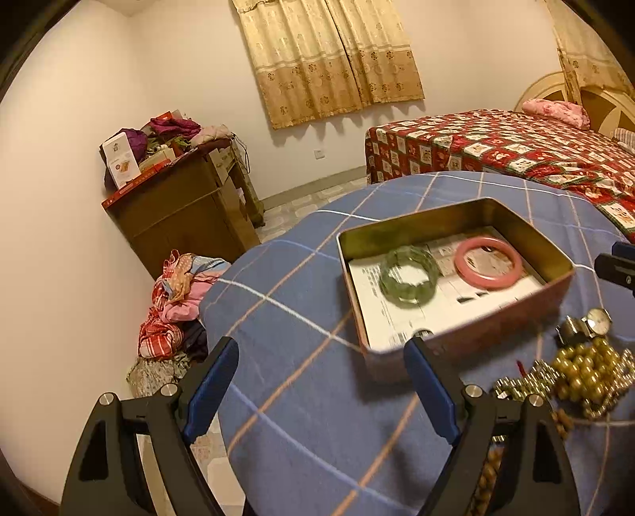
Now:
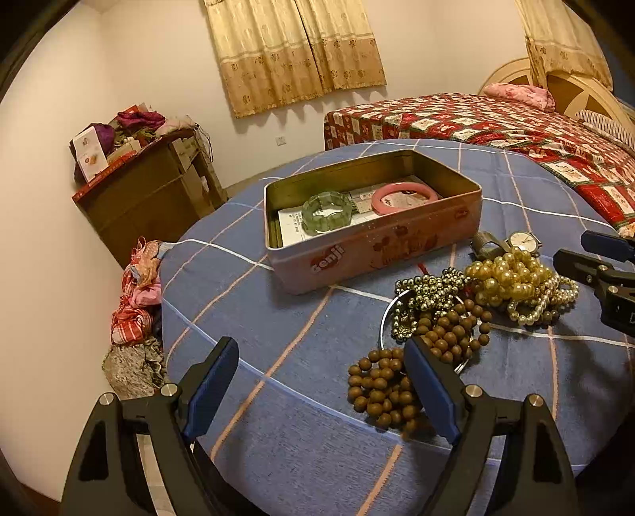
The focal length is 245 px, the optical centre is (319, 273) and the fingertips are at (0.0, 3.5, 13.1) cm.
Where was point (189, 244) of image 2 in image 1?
[238, 291]
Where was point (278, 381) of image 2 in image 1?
[375, 492]
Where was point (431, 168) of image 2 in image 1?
[511, 221]
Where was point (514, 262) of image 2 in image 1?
[595, 356]
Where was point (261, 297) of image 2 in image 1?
[342, 385]
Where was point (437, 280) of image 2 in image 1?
[535, 383]
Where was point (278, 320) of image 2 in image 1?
[366, 418]
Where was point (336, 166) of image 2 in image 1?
[418, 214]
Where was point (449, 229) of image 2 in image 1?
[540, 312]
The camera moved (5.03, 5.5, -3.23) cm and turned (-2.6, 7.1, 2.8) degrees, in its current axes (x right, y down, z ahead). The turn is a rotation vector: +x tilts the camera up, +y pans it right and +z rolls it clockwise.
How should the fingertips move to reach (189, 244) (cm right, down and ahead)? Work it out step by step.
Same point in image 1: (238, 291)
Lens distortion: too large to triangulate
Depth ≈ 30.5 cm
Right of the camera ≈ -18.3 cm
Down from the camera ≈ -4.0 cm
From the fingertips = (right, down, depth) − fingertips = (-18.3, -4.0, 30.5) − (0.0, 3.5, 13.1) = (-18.3, -7.5, 17.4) cm
Between the fingers? no
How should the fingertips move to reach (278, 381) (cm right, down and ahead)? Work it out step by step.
Same point in image 1: (375, 492)
Lens distortion: too large to triangulate
Depth ≈ 13.9 cm
Right of the camera ≈ -2.5 cm
Down from the camera ≈ 6.7 cm
From the fingertips = (right, down, depth) − fingertips = (-2.5, 6.7, 13.9) − (0.0, 3.5, 13.1) = (-2.5, 3.2, 0.8) cm
Between the fingers? no
